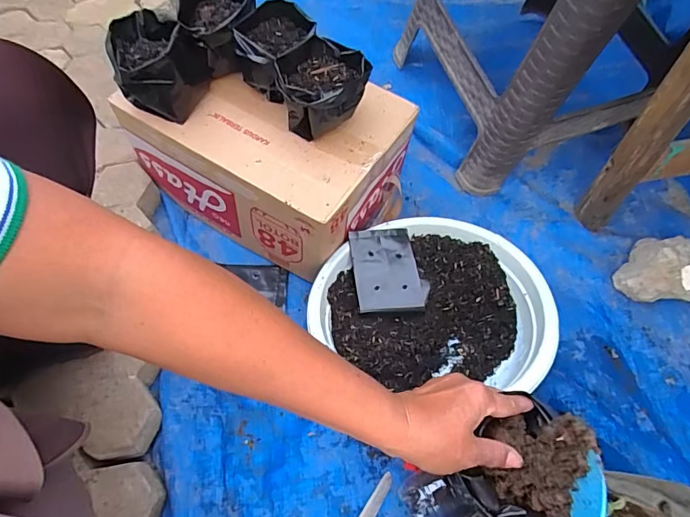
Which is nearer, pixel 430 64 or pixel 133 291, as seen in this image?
pixel 133 291

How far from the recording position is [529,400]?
1.264ft

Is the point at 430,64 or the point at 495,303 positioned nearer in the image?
the point at 495,303

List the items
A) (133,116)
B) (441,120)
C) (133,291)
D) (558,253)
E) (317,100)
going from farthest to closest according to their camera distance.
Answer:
(441,120) > (558,253) > (133,116) > (317,100) > (133,291)

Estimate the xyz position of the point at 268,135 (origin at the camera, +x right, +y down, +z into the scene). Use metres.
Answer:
(-0.106, -0.169, 0.619)

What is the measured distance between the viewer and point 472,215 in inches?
30.91

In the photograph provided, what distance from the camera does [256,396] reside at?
287 millimetres

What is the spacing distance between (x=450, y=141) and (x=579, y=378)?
454 millimetres

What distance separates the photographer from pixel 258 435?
0.610m

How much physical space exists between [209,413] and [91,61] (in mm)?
777

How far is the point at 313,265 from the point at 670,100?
504 millimetres

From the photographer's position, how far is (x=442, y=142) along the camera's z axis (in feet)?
2.727

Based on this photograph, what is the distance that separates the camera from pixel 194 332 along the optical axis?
0.248 meters

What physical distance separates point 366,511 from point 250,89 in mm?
590

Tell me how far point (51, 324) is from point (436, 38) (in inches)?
28.38

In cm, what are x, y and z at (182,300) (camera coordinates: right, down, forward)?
(-8.8, 2.3, 24.5)

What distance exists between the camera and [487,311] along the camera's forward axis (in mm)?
655

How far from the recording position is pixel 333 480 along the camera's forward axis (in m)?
0.566

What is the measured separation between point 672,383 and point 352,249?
1.625ft

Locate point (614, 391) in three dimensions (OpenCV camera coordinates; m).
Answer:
(0.384, 0.189, 0.642)

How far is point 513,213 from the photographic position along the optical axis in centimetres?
78.7

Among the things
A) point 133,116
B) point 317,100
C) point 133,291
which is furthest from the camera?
point 133,116

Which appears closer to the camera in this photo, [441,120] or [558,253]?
[558,253]
